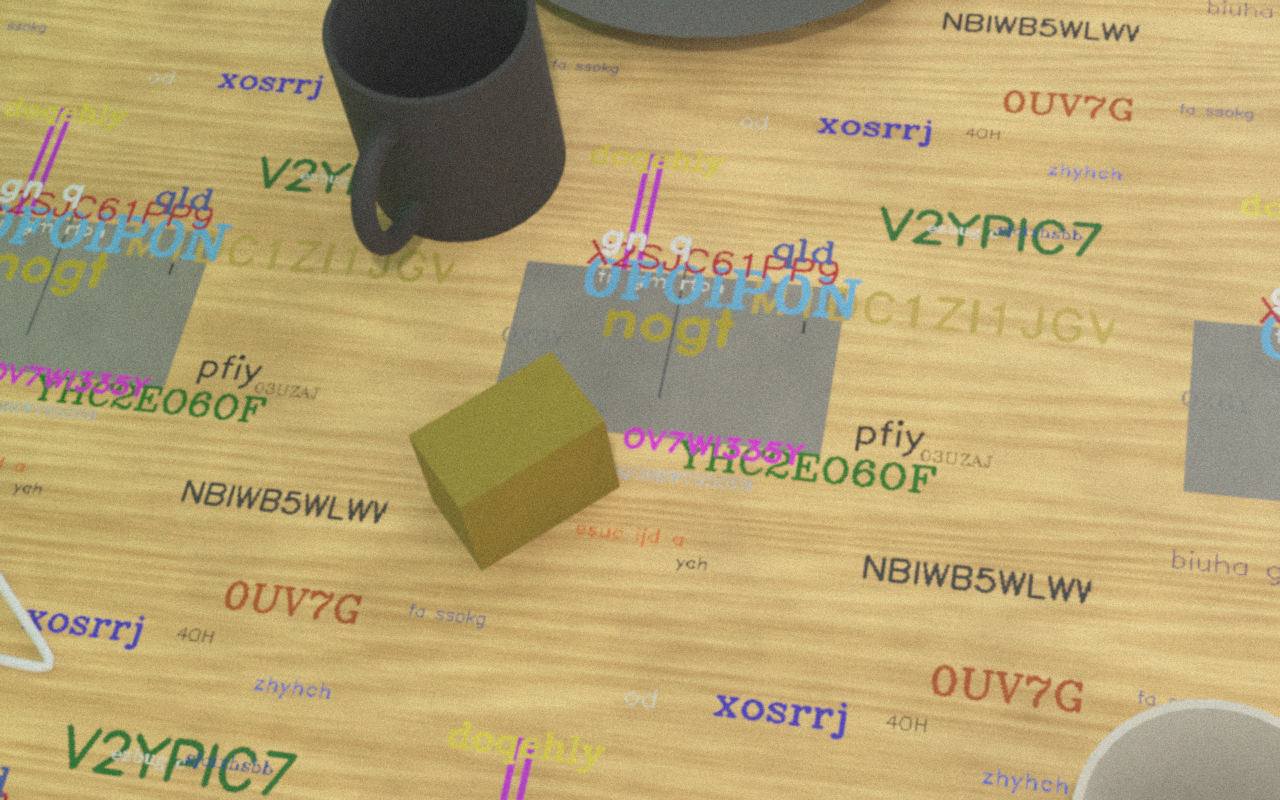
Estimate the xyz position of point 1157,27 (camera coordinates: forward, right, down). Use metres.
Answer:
(0.937, 0.220, -0.159)

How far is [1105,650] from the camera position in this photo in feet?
2.58

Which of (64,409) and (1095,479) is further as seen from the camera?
(64,409)

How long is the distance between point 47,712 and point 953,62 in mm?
456

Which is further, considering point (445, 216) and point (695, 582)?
point (445, 216)

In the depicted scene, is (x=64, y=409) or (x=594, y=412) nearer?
(x=594, y=412)

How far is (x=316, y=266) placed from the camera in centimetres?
91.7

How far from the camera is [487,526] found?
81.1 centimetres

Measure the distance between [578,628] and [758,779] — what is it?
0.295 feet

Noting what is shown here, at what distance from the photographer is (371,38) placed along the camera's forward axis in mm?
907

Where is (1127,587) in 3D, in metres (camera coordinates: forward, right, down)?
(0.800, 0.177, 0.068)

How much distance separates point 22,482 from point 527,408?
0.710ft

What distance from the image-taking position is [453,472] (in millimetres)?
799

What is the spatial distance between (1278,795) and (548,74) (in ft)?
1.31

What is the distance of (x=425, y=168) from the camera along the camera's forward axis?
875 millimetres

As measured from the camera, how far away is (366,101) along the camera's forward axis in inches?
33.45

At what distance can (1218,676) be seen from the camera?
777mm
